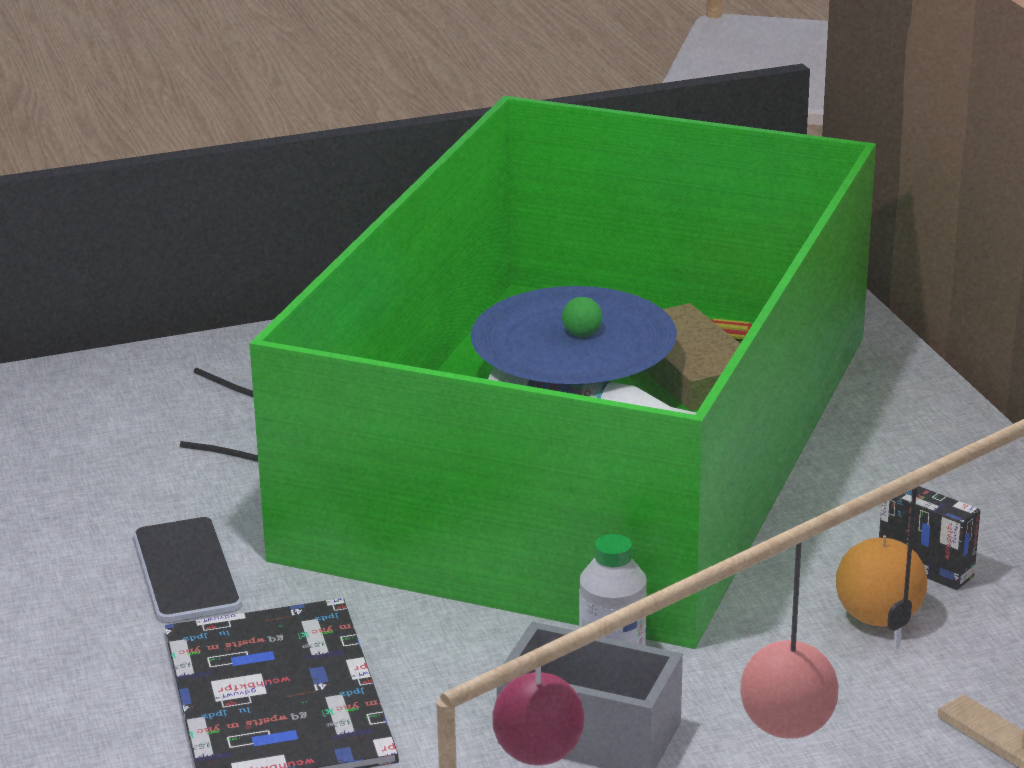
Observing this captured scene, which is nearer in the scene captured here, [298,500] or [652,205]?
[298,500]

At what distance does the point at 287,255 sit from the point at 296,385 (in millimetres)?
556

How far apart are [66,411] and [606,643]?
0.73 m

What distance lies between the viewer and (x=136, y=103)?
5009mm

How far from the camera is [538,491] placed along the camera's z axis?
6.414 feet

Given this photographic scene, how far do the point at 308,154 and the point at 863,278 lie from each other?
59.6 centimetres

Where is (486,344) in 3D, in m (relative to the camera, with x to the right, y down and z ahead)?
(-0.025, -0.039, 2.298)

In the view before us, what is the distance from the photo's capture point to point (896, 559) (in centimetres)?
196.4

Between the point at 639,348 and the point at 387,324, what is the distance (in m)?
0.25

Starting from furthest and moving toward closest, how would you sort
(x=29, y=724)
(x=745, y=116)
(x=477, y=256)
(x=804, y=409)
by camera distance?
(x=745, y=116), (x=477, y=256), (x=804, y=409), (x=29, y=724)

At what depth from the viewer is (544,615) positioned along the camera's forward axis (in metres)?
2.01

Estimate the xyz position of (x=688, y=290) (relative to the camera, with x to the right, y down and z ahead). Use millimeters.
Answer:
(188, -100, 2502)

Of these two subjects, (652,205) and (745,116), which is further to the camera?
(745,116)

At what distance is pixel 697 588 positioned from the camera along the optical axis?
4.873 feet

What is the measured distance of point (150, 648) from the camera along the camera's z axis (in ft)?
6.50

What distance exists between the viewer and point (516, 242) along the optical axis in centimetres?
255.2

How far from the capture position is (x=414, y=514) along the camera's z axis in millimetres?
2013
